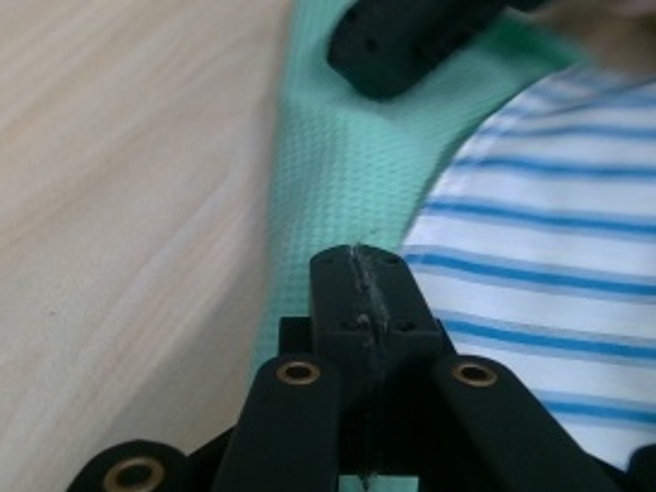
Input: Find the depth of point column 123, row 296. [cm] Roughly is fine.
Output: 13
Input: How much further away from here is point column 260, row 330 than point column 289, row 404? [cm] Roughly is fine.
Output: 7
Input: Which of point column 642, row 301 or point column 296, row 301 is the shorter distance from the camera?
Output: point column 296, row 301
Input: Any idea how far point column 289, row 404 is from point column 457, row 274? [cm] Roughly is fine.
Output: 9
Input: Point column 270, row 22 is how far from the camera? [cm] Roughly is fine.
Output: 18
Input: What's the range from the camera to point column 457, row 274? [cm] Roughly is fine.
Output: 14
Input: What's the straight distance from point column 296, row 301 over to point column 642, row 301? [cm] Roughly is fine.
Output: 10
